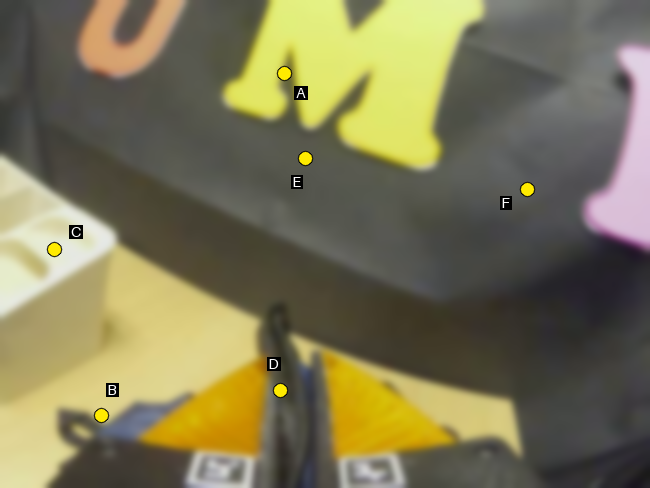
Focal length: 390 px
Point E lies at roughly 21.7 in from the camera.
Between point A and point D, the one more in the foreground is point D.
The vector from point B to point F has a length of 23.3 in.
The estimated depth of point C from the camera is 13.5 in.
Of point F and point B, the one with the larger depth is point F.
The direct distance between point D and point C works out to 14.1 in.
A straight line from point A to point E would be 6.1 in long.
